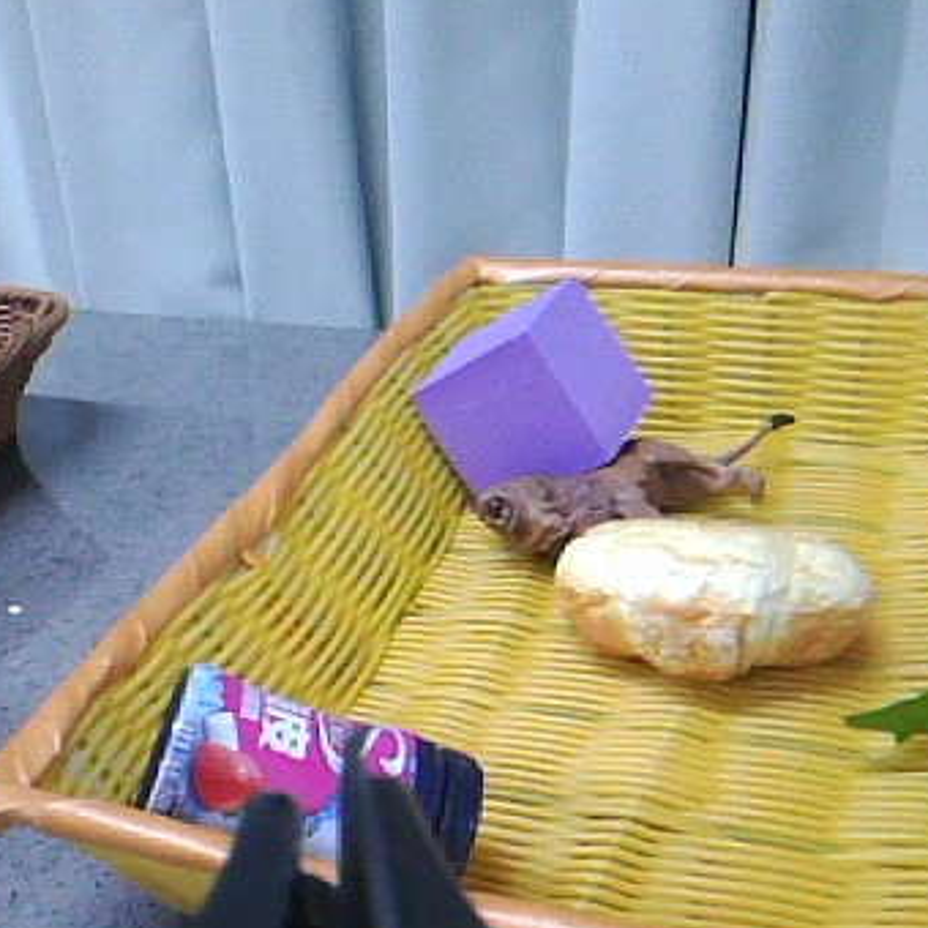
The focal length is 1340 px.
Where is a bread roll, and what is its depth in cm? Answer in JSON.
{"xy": [705, 596], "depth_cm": 40.0}
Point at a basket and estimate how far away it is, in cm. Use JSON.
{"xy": [746, 882], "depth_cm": 35.3}
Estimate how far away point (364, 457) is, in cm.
50.1
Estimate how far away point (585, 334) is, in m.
0.513
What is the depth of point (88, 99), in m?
0.778
